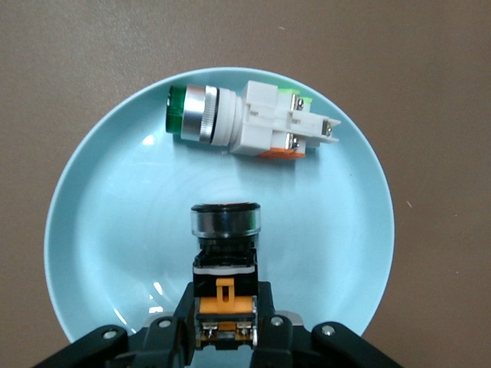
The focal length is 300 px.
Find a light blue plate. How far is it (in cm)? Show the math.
Location: (121, 248)
Edges: (51, 206), (390, 198)
Span in pixels = sqrt((390 - 51)^2 + (206 - 198)^2) = 339 px
Actual span: about 17.8 cm
Distance = focal length * actual span / span in pixels = 300 * 17.8 / 339 = 15.8 cm
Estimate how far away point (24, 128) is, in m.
0.15
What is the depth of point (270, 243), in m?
0.18
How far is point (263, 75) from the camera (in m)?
0.15
